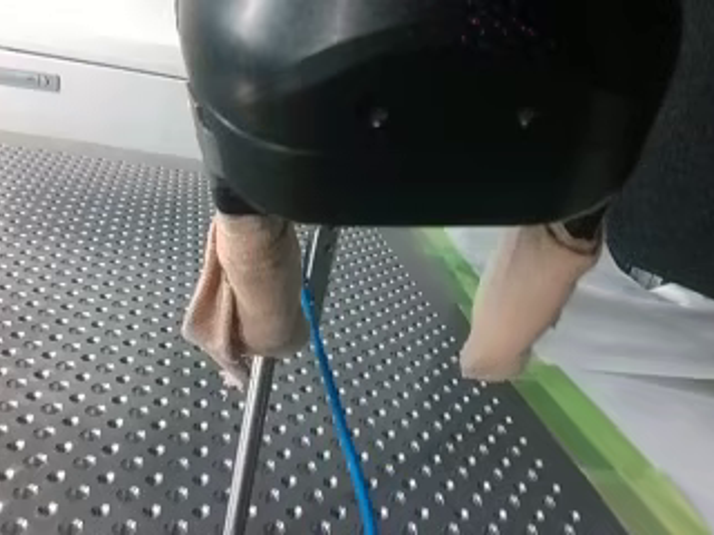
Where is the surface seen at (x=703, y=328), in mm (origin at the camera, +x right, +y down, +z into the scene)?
(345, 61, 677)

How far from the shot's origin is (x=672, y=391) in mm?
495

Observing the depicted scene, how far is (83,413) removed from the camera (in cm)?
32.8

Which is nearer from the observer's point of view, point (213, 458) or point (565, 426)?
point (213, 458)

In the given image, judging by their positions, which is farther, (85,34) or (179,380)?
(85,34)

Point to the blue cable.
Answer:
(331, 402)

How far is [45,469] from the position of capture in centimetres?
28.7

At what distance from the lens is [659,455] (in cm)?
40.2

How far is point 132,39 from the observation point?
1.254m

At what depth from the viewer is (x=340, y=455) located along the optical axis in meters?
0.337

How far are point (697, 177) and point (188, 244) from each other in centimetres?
59.2

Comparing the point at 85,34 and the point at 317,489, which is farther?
the point at 85,34

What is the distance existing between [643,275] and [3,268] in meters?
0.713

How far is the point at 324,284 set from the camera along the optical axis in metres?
0.217

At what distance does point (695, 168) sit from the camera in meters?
0.800

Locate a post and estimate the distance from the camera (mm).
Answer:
(251, 446), 235 mm

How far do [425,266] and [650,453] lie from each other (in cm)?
27.7

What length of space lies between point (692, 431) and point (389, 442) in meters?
0.219

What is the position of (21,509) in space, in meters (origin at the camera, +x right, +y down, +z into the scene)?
(-0.132, 0.095, 0.264)
